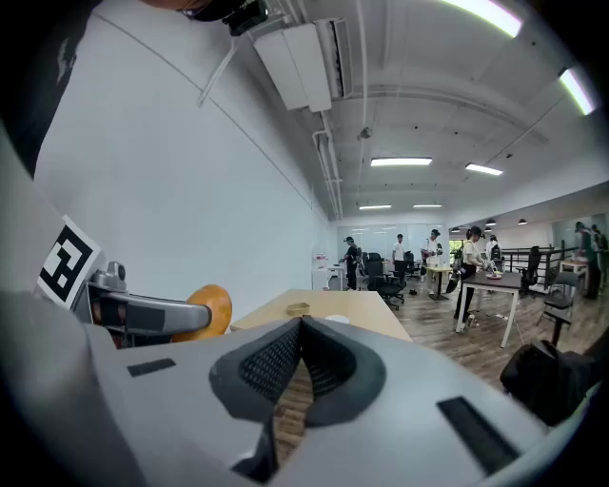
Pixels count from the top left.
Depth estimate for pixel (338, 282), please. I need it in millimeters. ~4952 millimeters
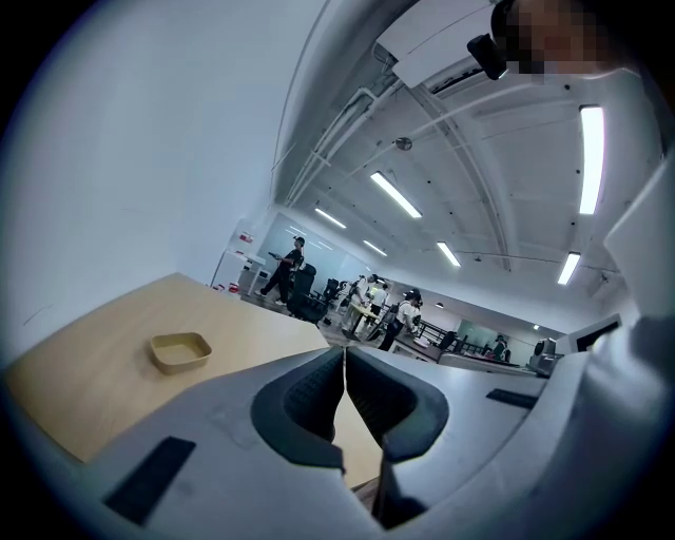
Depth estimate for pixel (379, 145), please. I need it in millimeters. ~2243 millimeters
